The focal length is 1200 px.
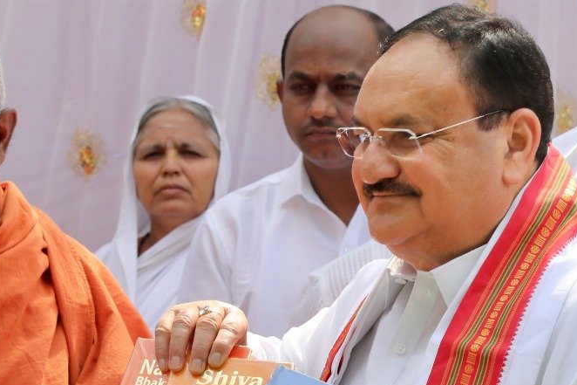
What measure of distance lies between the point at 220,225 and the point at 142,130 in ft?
2.22

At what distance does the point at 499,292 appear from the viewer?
2.13 m

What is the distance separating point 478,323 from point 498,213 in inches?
8.7

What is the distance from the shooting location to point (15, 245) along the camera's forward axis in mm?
2745

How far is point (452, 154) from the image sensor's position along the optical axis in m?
2.13

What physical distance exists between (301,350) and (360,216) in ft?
4.88

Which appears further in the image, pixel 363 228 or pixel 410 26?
pixel 363 228

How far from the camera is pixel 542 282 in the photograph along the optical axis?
2113 mm

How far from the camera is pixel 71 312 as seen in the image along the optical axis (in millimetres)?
2726

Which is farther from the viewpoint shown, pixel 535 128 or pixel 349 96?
pixel 349 96

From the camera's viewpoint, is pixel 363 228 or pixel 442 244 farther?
pixel 363 228

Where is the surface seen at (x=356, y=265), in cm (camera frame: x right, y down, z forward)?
(21, 22, 367)

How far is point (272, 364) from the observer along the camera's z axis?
224 centimetres

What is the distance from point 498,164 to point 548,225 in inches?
5.7

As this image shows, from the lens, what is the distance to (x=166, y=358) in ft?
7.71

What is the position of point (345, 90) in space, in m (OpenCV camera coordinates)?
(0.20, -0.35, 4.22)

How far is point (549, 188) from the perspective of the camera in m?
2.24

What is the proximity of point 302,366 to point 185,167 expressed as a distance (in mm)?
2111

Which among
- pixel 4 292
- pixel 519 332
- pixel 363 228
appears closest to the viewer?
pixel 519 332

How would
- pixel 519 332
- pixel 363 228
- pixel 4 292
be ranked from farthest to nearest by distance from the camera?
pixel 363 228 > pixel 4 292 > pixel 519 332

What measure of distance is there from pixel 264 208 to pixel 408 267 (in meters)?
1.94

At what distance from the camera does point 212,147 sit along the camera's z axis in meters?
4.68

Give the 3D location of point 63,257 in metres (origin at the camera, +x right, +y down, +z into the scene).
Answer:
(-0.54, 0.15, 2.85)
